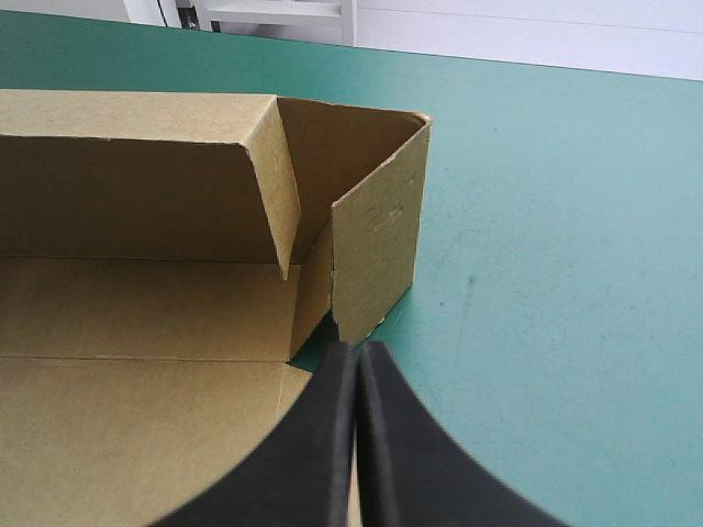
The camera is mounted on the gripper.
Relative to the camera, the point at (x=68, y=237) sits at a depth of 0.436 meters.
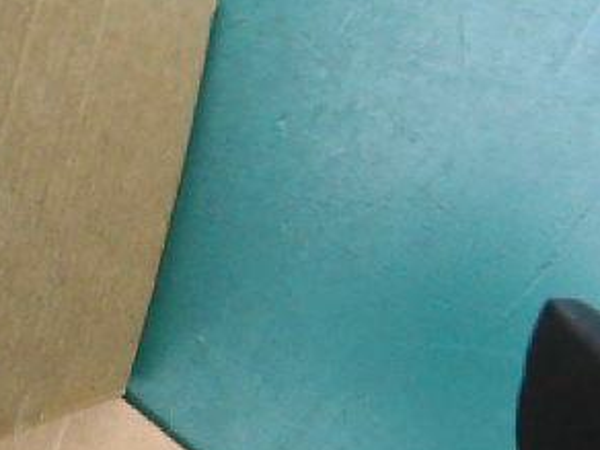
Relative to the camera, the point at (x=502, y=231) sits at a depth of 0.244 meters.
